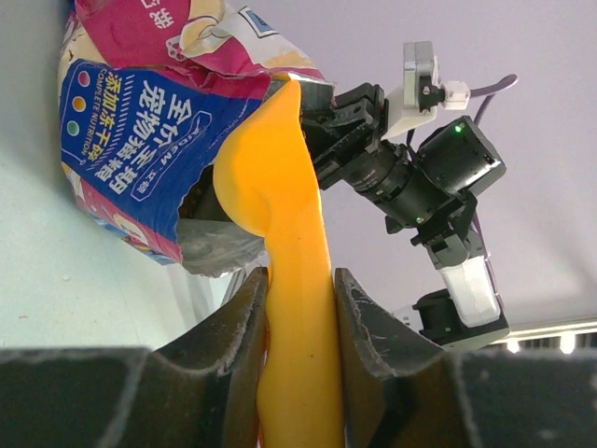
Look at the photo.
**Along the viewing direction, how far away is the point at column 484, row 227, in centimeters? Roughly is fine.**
around 92 cm

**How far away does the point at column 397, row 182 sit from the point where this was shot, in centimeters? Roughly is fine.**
around 38 cm

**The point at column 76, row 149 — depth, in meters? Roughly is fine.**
around 0.32 m

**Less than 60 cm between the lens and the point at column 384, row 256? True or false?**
false

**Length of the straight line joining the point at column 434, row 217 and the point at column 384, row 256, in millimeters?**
around 539 mm

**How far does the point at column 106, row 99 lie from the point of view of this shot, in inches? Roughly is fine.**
around 12 in

